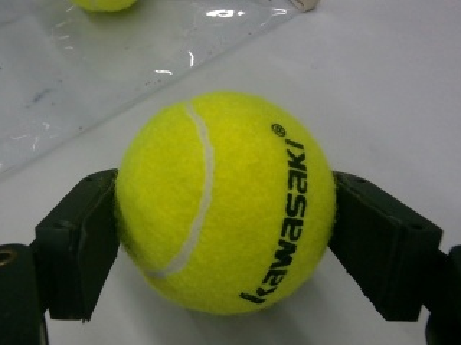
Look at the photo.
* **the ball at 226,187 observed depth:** 6.7 cm.
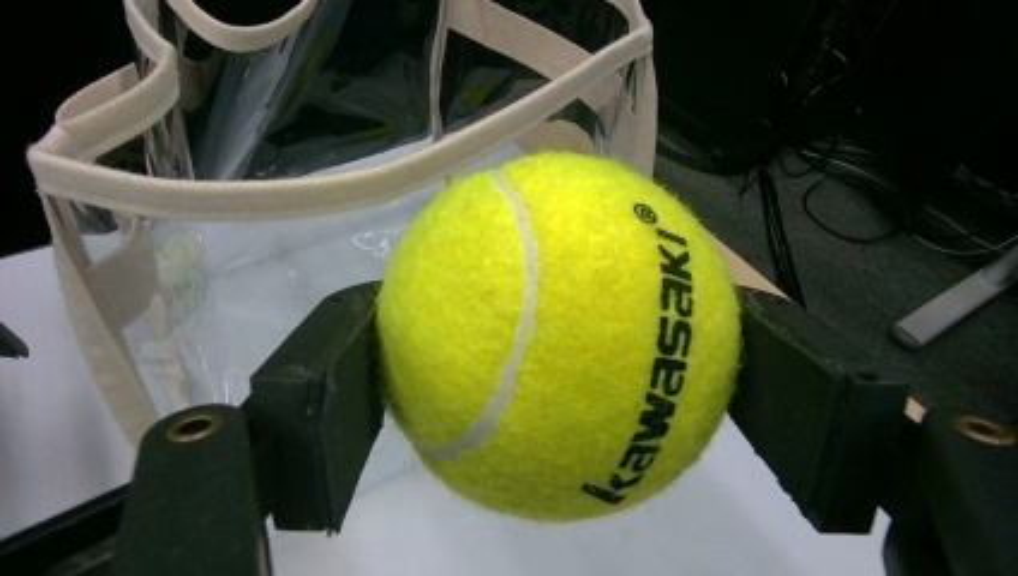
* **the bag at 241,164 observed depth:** 33.0 cm.
